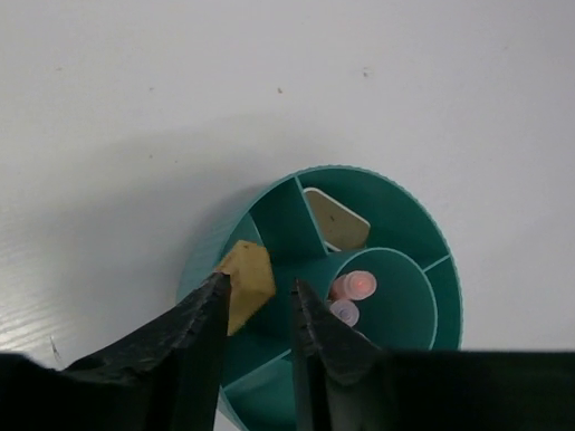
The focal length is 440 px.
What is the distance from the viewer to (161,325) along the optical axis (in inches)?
3.77

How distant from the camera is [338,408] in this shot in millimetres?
46

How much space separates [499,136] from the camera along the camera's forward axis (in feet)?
1.391

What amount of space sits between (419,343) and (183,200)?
0.165 meters

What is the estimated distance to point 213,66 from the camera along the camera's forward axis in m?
0.305

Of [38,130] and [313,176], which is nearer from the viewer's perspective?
[313,176]

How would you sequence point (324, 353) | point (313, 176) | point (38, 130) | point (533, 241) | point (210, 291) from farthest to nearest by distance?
point (533, 241), point (38, 130), point (313, 176), point (210, 291), point (324, 353)

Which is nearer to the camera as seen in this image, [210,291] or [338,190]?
[210,291]

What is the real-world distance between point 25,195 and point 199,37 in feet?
0.506

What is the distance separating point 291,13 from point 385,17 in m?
0.092

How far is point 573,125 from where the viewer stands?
1.570ft

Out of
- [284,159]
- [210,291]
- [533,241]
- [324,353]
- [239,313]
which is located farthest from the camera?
[533,241]

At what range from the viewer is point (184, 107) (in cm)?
29.1

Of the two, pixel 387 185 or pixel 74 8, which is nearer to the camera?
pixel 387 185

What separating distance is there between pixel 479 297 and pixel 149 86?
316 mm

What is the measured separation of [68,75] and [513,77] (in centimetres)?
40.3

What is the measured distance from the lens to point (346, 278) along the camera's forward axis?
0.181m

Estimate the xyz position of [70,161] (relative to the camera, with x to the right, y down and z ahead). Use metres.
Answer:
(-0.128, -0.032, 0.255)

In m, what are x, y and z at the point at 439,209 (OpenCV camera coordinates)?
(0.129, -0.005, 0.377)

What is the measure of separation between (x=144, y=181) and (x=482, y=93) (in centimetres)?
32.5

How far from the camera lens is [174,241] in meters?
0.275

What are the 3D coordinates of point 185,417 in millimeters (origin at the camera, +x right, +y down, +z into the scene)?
(-19, 38, 81)

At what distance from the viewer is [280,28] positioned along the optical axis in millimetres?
334
